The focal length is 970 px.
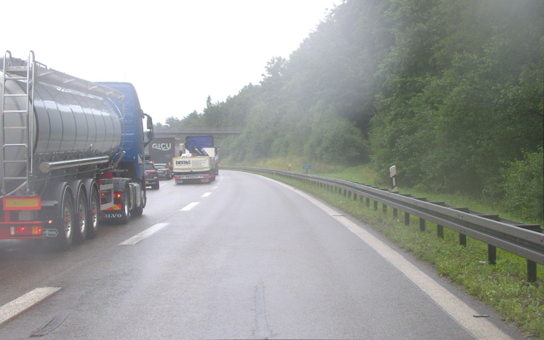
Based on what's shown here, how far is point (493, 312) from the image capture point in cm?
953

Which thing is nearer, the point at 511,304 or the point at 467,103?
the point at 511,304

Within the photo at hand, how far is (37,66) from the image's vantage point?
14832mm

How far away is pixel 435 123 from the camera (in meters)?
44.3

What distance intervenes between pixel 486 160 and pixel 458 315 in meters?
32.4

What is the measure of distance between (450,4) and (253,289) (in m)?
37.4

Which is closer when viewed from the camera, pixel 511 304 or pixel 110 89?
pixel 511 304

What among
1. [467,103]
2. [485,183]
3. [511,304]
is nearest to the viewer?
[511,304]

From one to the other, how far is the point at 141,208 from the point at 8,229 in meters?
8.26

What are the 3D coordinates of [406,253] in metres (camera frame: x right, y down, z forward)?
(2.20, 1.39, 15.64)

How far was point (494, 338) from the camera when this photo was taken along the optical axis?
817cm

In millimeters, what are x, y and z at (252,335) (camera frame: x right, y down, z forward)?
(-150, 1444, 8337)

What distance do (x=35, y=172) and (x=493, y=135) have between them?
24.5m

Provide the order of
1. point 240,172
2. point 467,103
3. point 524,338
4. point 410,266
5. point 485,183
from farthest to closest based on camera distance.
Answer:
point 240,172, point 485,183, point 467,103, point 410,266, point 524,338

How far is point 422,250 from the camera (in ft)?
49.5

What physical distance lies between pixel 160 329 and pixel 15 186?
677 centimetres

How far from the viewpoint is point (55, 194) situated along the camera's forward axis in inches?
573

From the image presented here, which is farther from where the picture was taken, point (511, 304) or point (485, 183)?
point (485, 183)

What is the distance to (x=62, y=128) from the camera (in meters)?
16.5

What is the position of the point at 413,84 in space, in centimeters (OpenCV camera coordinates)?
(747, -427, 5051)

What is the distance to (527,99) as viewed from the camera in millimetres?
33761

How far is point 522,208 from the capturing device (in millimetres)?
28635

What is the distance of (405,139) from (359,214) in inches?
1073
